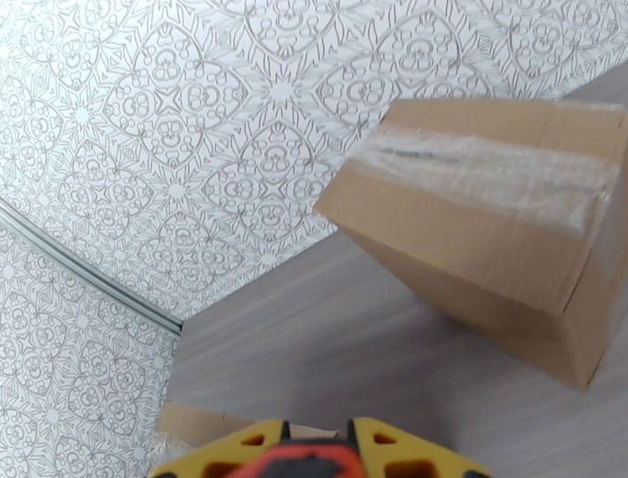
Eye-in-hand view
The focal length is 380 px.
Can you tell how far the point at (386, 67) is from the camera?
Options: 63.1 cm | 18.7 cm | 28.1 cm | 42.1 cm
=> 42.1 cm
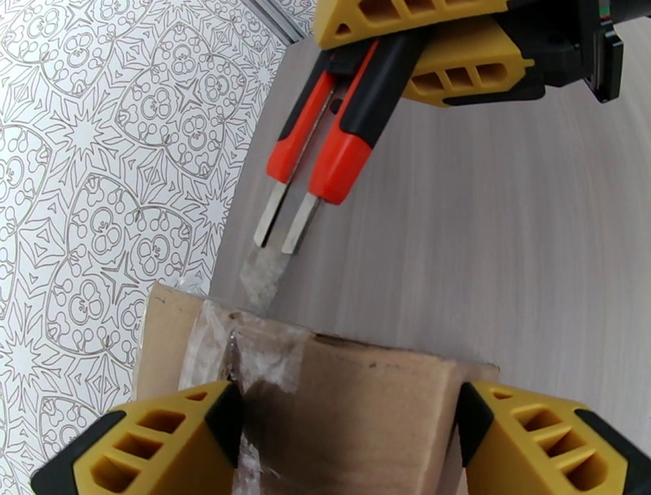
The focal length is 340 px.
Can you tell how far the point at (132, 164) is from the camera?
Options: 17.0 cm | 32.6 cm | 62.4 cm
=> 32.6 cm
